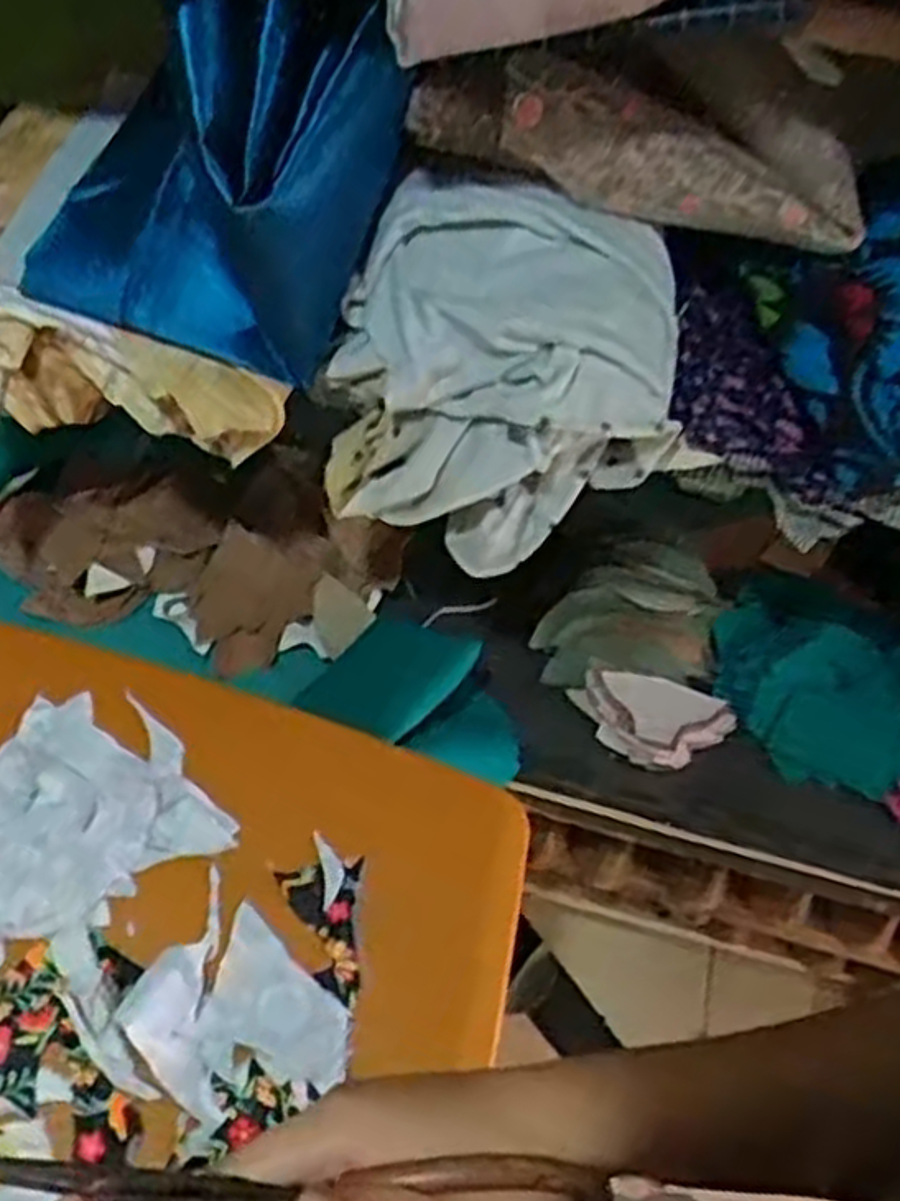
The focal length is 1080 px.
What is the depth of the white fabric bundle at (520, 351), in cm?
62.8
